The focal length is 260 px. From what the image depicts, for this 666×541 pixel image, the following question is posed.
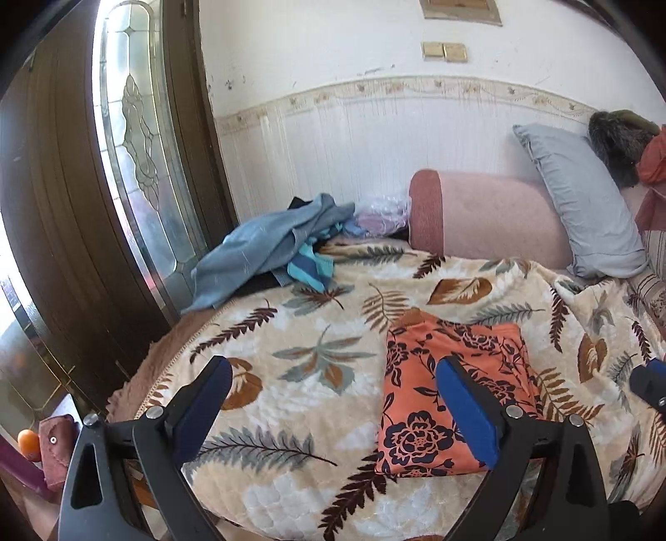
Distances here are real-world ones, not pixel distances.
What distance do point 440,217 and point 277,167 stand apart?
0.770 metres

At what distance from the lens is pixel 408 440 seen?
239 millimetres

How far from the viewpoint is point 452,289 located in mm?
543

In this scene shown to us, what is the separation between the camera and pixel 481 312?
470 mm

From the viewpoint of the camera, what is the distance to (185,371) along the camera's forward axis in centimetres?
42.0

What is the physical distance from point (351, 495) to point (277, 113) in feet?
4.083

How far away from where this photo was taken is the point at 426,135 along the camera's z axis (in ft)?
2.603

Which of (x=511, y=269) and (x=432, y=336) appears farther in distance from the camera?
(x=511, y=269)

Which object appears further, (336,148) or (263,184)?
(263,184)

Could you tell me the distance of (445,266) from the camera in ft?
2.031

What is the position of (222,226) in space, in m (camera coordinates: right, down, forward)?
(-0.528, -0.291, 1.130)

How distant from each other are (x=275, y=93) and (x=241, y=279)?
86.6 cm

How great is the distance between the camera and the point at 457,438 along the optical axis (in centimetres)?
22.5

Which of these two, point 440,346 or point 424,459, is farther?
point 440,346

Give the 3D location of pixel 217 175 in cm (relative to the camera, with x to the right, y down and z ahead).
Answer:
(-54.0, -52.4, 103.8)

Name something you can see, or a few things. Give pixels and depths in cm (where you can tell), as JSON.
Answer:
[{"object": "leaf-print blanket", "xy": [291, 366], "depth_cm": 42.3}, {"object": "glass door", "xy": [137, 167]}]

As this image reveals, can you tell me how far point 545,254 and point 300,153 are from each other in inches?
39.83

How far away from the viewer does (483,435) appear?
0.212ft
